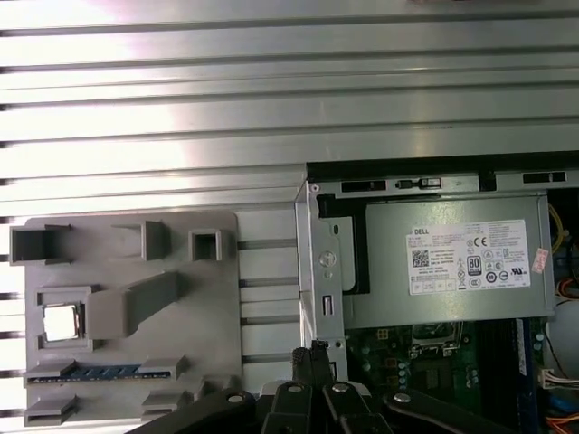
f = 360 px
in the picture how much farther away the surface at (168,236) is than the computer case at (312,272)
(Unit: centimeters) 16.2 cm
How much distance separates the camera from the cpu at (62,322) in centimeters? 34.9 cm
How far off is the power supply at (384,272) from whoever took this picture in centimeters? 22.1 cm
Guess how far the surface at (397,375) is from the lens. (Unit: centimeters) 35.6 cm
Camera distance of the surface at (389,88) in centimeters? 38.7 cm
How far off is the surface at (145,76) from whoever took this picture in centimeters? 38.0 cm
Give the depth of the surface at (175,89) relative to the camera. (Unit: centimeters) 38.1 cm
Give the 3D distance separating the computer case at (312,272) and the surface at (389,88). (Unit: centimeters) 26.8 cm
